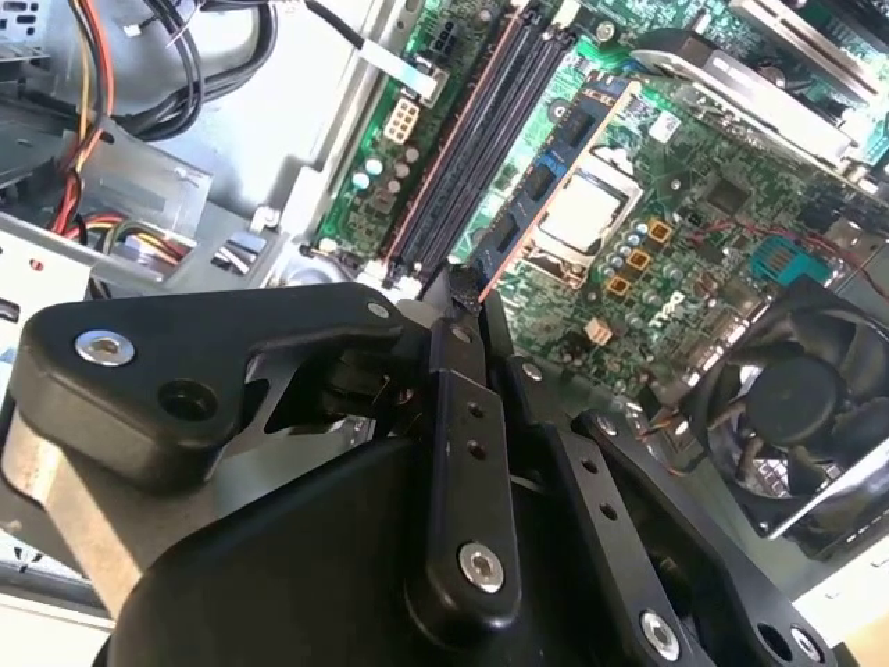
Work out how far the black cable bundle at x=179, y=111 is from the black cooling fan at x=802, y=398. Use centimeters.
about 31.4 centimeters
